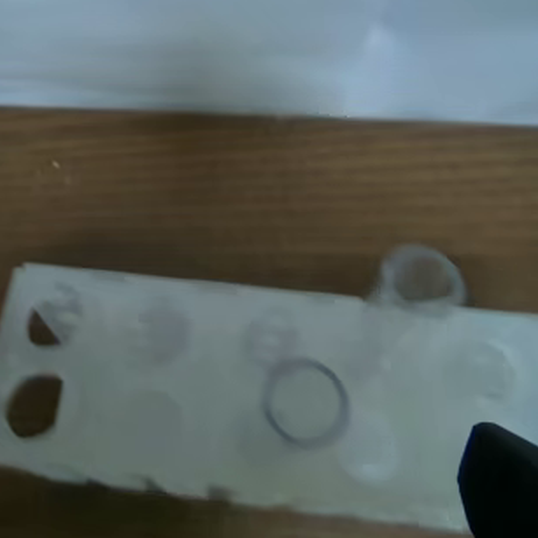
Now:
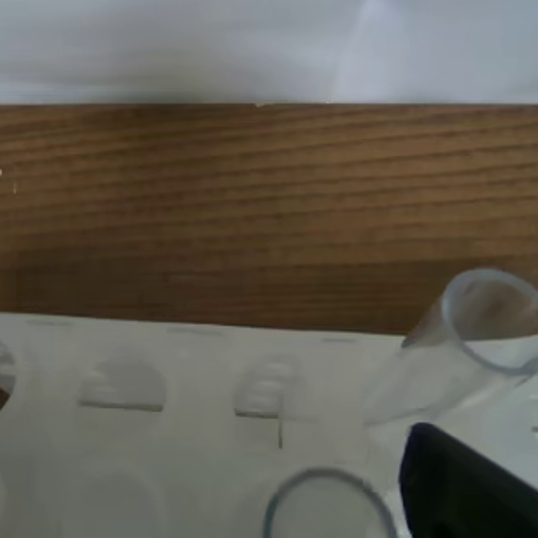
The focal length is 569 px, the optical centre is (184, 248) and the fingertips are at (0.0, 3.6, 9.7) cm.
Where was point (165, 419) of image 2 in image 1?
[192, 351]
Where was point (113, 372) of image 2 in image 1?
[154, 317]
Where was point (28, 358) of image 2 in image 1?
[93, 303]
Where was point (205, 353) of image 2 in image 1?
[224, 307]
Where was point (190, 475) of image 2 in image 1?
[208, 392]
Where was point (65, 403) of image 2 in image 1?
[119, 337]
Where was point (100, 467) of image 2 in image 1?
[143, 382]
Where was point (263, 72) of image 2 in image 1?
[282, 90]
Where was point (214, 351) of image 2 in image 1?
[230, 305]
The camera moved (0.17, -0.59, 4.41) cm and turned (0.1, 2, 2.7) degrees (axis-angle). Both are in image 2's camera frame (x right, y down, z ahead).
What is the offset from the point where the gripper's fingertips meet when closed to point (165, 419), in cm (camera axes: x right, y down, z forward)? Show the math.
Same point in image 1: (192, 351)
Lens distortion: small
With the camera's turn undone = (192, 351) rotated by (-0.1, -2, -2.7) degrees = (177, 352)
Parallax in y = 352 - 419 = -67 px
Pixels from centre = 352 - 248 = 104 px
Depth = (focal length · move down - pixels from centre · move ahead) / parallax = (569 · (-0.59) - 104 · 4.41) / (-67) = (-335.71 - 458.64) / (-67) = -794.35 / (-67) = 11.9 cm
Right of the camera = (x - centre x) · depth / focal length = (165 - 184) · 11.9 / 569 = -0.4 cm
Down from the camera = (y - centre y) · depth / focal length = (419 - 248) · 11.9 / 569 = 3.6 cm
Offset = (right, down, depth) - fingertips = (-0.4, 3.6, 11.9) - (0.0, 3.6, 9.7) = (-0.4, 0.0, 2.2) cm
If I closed now, would that point be between the fingertips? no
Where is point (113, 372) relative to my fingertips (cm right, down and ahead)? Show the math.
Same point in image 1: (154, 317)
Lens distortion: small
With the camera's turn undone = (154, 317) rotated by (-0.1, -2, -2.7) degrees = (137, 320)
Parallax in y = 320 - 372 = -52 px
Pixels from centre = 320 - 248 = 72 px
Depth = (focal length · move down - pixels from centre · move ahead) / parallax = (569 · (-0.59) - 72 · 4.41) / (-52) = (-335.71 - 317.52) / (-52) = -653.23 / (-52) = 12.6 cm
Right of the camera = (x - centre x) · depth / focal length = (113 - 184) · 12.6 / 569 = -1.6 cm
Down from the camera = (y - centre y) · depth / focal length = (372 - 248) · 12.6 / 569 = 2.7 cm
Offset = (right, down, depth) - fingertips = (-1.6, 2.7, 12.6) - (0.0, 3.6, 9.7) = (-1.6, -0.9, 2.9) cm
If I closed now, would that point be between the fingertips? no
